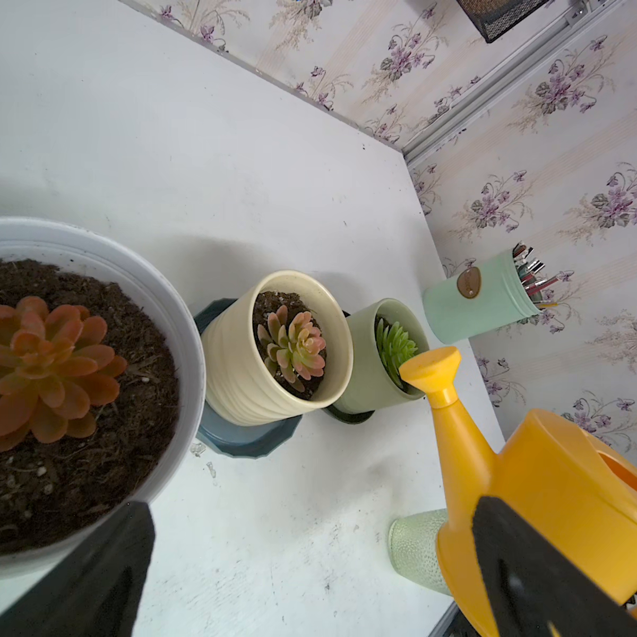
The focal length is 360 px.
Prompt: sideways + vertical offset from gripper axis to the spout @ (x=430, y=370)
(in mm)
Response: It's 75 mm right and 49 mm down in the gripper's frame.

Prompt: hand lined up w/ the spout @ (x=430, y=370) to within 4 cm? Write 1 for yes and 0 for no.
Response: 0

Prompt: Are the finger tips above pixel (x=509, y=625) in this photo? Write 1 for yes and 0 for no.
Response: 1.

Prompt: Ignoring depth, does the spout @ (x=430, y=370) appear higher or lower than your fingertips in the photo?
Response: In the photo, the spout @ (x=430, y=370) appears higher than the fingertips.

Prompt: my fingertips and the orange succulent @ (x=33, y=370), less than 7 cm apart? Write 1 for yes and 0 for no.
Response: 0

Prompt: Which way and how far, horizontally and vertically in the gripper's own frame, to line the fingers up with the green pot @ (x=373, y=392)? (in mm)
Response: Shift 56 mm right and 134 mm down.

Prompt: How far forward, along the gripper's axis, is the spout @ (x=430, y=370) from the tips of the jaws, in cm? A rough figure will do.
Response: 13 cm forward.

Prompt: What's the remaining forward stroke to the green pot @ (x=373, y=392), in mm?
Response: Looks like 218 mm.

